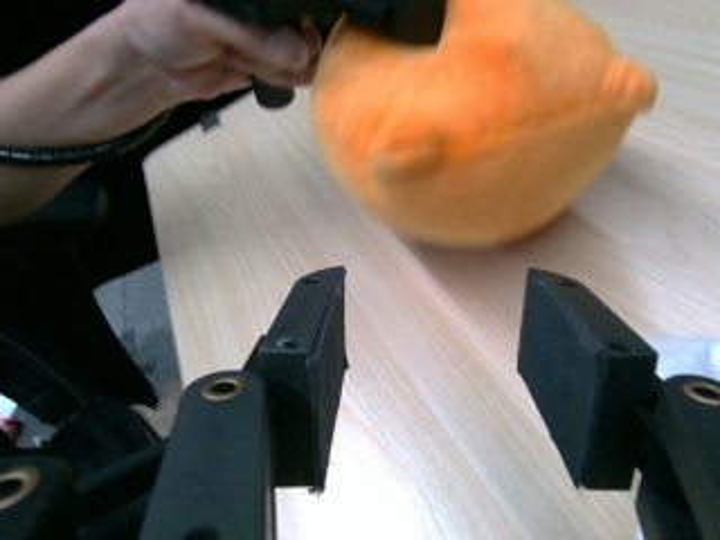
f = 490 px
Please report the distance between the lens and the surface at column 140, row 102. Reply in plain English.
The surface at column 140, row 102 lies at roughly 289 millimetres from the camera.

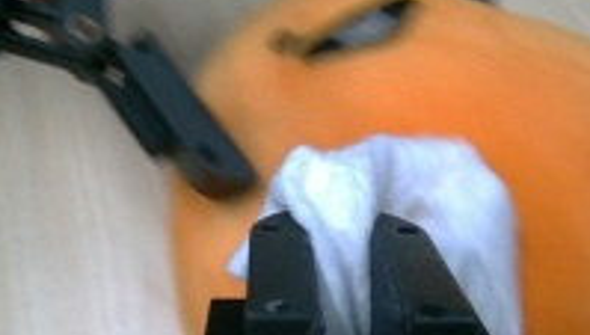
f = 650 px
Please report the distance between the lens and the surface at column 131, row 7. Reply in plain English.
The surface at column 131, row 7 lies at roughly 299 millimetres from the camera.

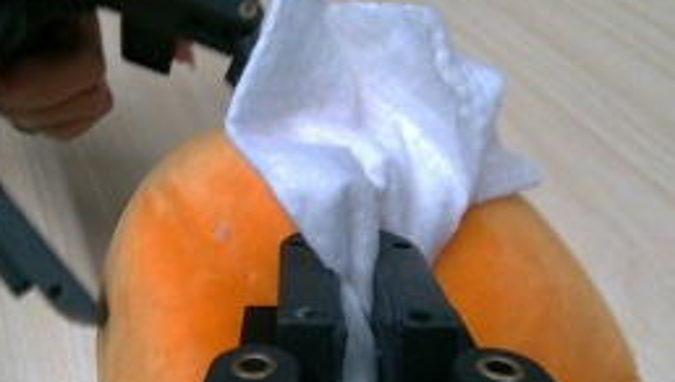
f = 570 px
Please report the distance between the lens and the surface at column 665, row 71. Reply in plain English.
The surface at column 665, row 71 lies at roughly 289 millimetres from the camera.

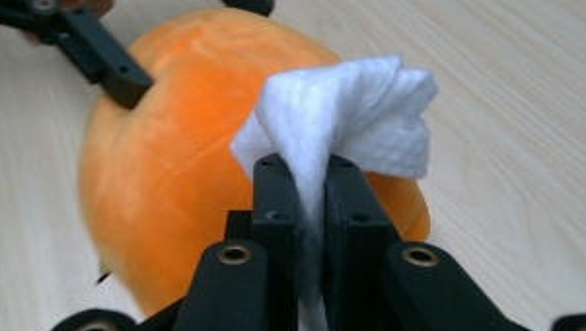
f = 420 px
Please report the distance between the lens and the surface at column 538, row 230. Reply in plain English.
The surface at column 538, row 230 lies at roughly 214 millimetres from the camera.

